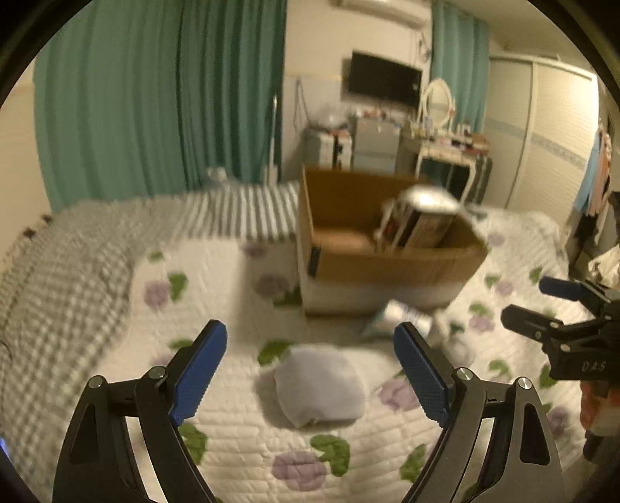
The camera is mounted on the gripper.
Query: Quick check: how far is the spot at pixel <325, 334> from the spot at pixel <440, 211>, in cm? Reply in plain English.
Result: Close to 20.2 centimetres.
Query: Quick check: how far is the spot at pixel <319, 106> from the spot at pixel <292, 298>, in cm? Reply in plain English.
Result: Close to 180.6 centimetres.
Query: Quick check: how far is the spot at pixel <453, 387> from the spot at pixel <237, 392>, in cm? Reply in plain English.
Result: Close to 18.3 centimetres.
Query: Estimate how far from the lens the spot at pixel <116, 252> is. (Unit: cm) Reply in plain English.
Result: Around 27.4 centimetres.
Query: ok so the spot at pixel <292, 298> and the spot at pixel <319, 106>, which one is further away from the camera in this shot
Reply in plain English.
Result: The spot at pixel <319, 106> is further away.
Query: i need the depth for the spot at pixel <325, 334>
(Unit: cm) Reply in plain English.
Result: Close to 23.9 centimetres.
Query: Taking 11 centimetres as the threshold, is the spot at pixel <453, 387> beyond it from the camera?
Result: no
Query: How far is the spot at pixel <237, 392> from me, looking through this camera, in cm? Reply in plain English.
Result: Its depth is about 18.2 centimetres.
